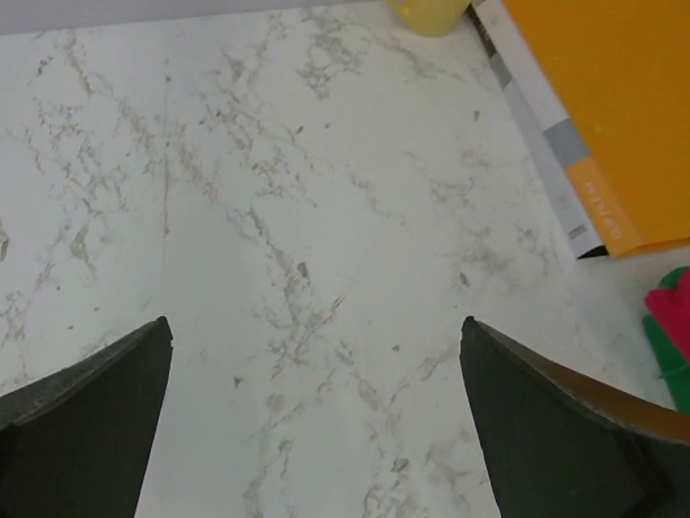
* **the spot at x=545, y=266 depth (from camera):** 0.42 meters
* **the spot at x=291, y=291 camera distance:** 0.40 meters
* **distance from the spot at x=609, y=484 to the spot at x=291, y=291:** 0.34 meters
